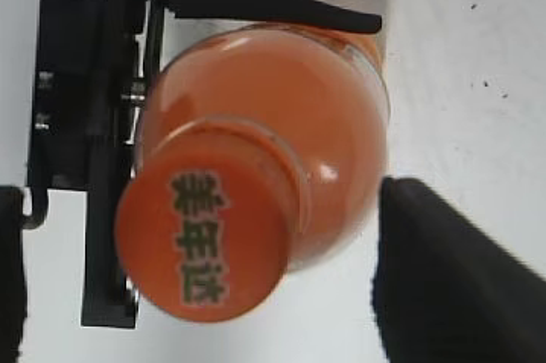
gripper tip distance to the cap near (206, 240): 0.4 centimetres
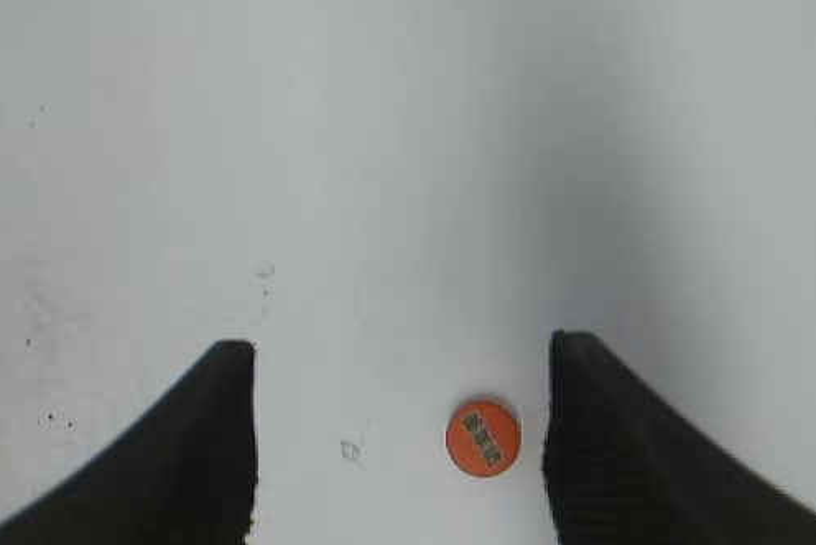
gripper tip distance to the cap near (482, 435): 20.2 centimetres
